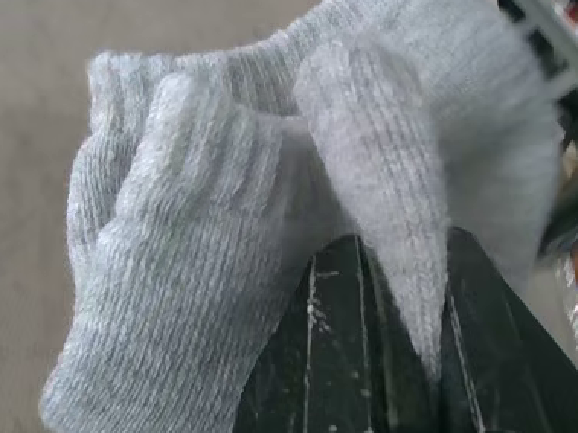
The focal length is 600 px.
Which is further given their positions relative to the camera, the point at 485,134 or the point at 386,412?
the point at 485,134

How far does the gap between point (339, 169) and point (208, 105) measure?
1.9 centimetres

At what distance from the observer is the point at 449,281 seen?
70 millimetres

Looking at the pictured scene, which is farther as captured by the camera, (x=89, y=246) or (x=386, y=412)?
(x=89, y=246)

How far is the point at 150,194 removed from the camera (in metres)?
0.08

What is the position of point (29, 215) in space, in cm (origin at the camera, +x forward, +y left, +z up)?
(9.3, 3.8, 0.0)

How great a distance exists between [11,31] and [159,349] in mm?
74

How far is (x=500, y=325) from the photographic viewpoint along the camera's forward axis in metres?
0.06

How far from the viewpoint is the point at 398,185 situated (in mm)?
75

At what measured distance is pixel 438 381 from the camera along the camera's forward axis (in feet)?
0.21

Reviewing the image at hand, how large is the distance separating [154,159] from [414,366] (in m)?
0.04

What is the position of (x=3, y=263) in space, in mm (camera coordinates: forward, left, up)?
(86, 39, -6)

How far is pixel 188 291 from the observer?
77 millimetres

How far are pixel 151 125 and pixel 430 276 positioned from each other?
42mm

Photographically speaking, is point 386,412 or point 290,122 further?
point 290,122

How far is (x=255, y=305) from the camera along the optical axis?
0.08m

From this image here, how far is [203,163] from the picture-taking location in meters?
0.08

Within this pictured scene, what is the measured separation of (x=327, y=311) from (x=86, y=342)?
0.102 ft

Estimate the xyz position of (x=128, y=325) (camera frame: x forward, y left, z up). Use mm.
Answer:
(76, 19, -13)

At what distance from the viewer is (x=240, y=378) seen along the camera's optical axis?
0.269 feet
